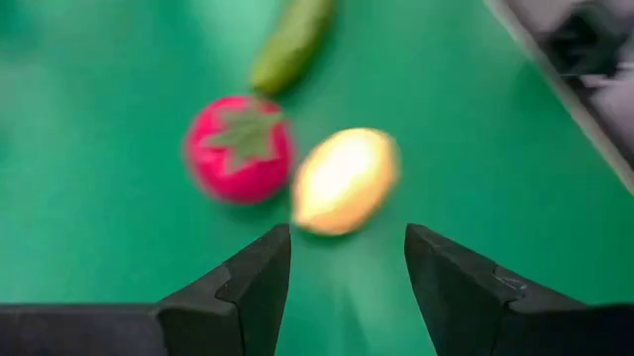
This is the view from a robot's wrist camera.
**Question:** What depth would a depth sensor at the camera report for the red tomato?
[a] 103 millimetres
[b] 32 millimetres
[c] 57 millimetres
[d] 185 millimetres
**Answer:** d

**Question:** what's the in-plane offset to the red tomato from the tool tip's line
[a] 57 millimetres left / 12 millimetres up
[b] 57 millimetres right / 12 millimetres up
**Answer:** a

